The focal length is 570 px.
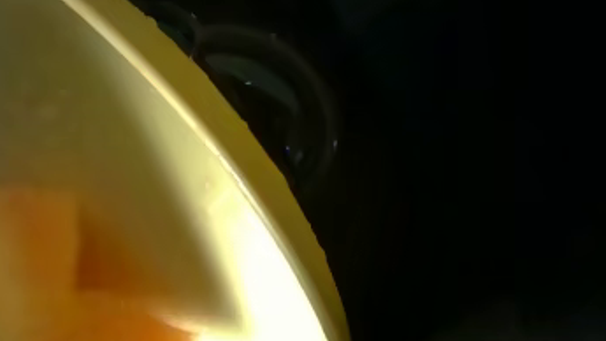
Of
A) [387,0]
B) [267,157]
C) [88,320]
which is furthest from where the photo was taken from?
[88,320]

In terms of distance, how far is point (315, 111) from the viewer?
0.088 meters

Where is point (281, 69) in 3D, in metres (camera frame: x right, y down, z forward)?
(-0.003, -0.015, 0.087)

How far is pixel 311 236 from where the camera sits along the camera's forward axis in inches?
3.82

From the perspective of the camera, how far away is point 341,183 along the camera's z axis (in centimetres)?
9.2

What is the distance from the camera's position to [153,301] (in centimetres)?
11.3

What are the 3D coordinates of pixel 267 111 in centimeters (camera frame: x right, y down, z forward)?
(-0.5, -0.9, 9.1)

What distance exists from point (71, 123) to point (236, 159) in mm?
32

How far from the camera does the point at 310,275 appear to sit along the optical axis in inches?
3.84

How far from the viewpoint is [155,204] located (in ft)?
0.340

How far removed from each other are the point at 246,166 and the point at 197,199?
0.041 feet

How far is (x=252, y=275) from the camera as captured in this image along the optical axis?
10.3 centimetres

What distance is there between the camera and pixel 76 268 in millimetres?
115

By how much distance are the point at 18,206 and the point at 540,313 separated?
9.7 centimetres

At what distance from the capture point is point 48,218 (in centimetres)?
11.2

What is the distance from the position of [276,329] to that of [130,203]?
0.116ft

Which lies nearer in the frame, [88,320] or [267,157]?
[267,157]

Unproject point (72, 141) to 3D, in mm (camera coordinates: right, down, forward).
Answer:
(-40, -5, 104)

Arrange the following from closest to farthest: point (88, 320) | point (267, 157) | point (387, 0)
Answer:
point (387, 0)
point (267, 157)
point (88, 320)

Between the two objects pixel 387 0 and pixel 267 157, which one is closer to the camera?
pixel 387 0

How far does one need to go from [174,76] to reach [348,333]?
50 millimetres

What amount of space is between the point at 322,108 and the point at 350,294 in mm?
35
